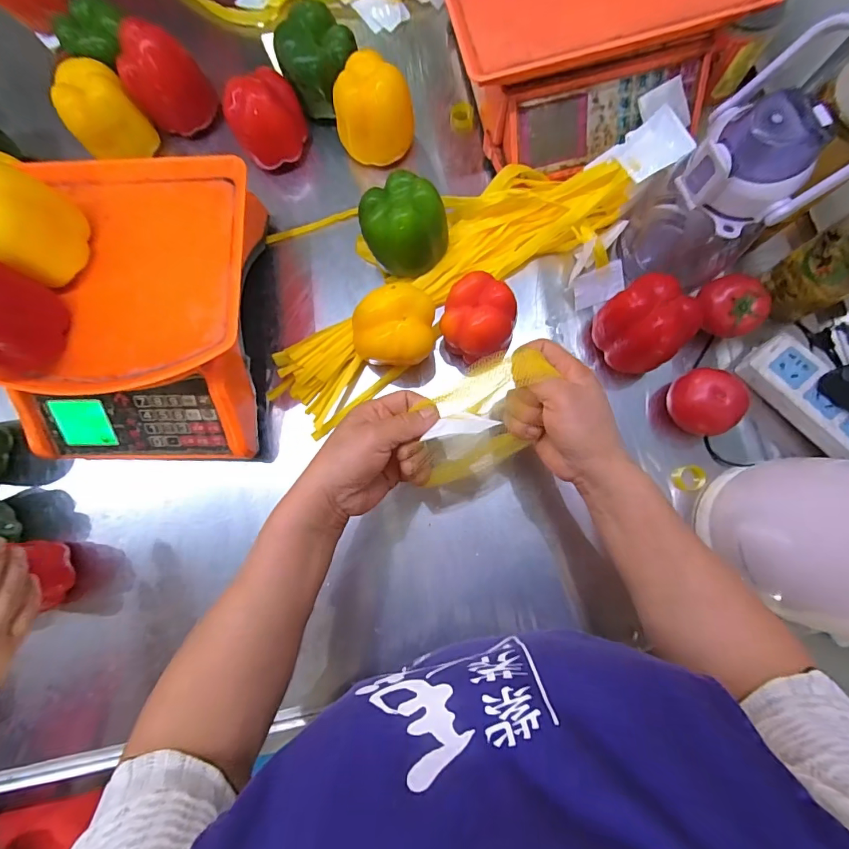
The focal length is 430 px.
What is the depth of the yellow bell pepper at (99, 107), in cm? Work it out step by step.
Endpoints: (63, 60), (135, 158)
Real size ≈ 14.3 cm
Size in pixels = sqrt((135 - 63)^2 + (158 - 60)^2) = 122 px
Distance from the camera = focal length * real size / size in pixels = 430 * 14.3 / 122 = 50.4 cm
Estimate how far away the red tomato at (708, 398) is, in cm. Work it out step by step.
Endpoints: (665, 402), (750, 402)
Real size ≈ 8.8 cm
Size in pixels = 750 - 665 = 85 px
Distance from the camera = focal length * real size / size in pixels = 430 * 8.8 / 85 = 44.5 cm
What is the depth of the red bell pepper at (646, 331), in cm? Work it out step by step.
Endpoints: (607, 367), (695, 299)
Real size ≈ 11.4 cm
Size in pixels = sqrt((695 - 607)^2 + (367 - 299)^2) = 111 px
Distance from the camera = focal length * real size / size in pixels = 430 * 11.4 / 111 = 44.2 cm
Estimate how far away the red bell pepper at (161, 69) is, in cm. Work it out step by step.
Endpoints: (120, 23), (210, 126)
Real size ≈ 15.6 cm
Size in pixels = sqrt((210 - 120)^2 + (126 - 23)^2) = 137 px
Distance from the camera = focal length * real size / size in pixels = 430 * 15.6 / 137 = 49.0 cm
